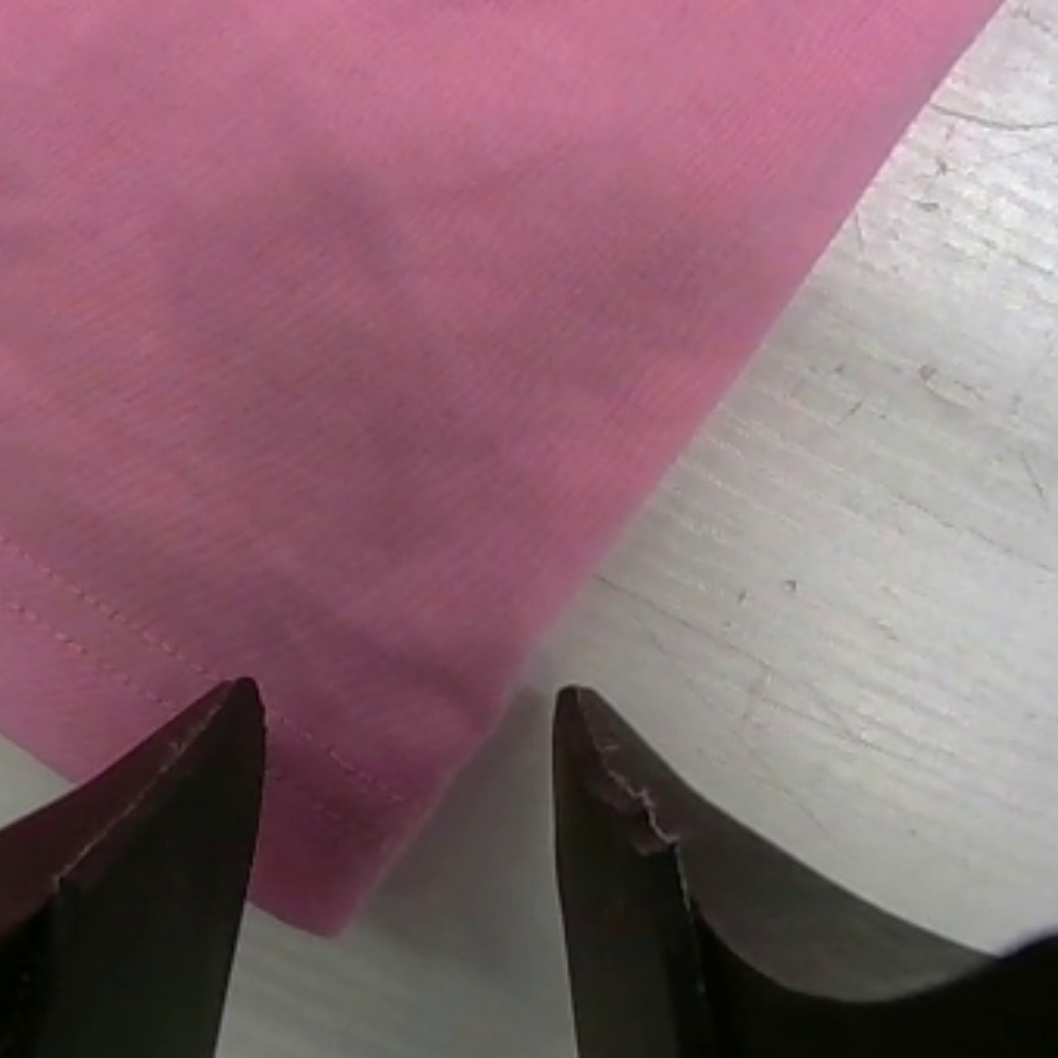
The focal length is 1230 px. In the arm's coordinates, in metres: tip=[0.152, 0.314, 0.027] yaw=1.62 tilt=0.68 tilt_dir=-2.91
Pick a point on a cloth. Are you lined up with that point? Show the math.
Cloth: at (166, 254)
Spot straight below the gripper: (418, 695)
Offset right in the picture ≈ -0.030 m
Offset up in the picture ≈ 0.056 m
Picture right, in the arm's axes = (cos(yaw), sin(yaw)) = (cos(1.62), sin(1.62)) = (-0.049, 0.999)
Picture up, in the arm's axes = (-sin(yaw), cos(yaw)) = (-0.999, -0.049)
Move = offset right × picture right + offset up × picture up = -0.030 × (-0.049, 0.999) + 0.056 × (-0.999, -0.049) = (-0.054, -0.033) m
Goal = tip + move = (0.152, 0.314) + (-0.054, -0.033) = (0.098, 0.281) m
Length of the move = √((-0.054)² + (-0.033)²) = 0.063 m
Lined up (within 0.02 m)? 0.063 ≥ 0.02, so no
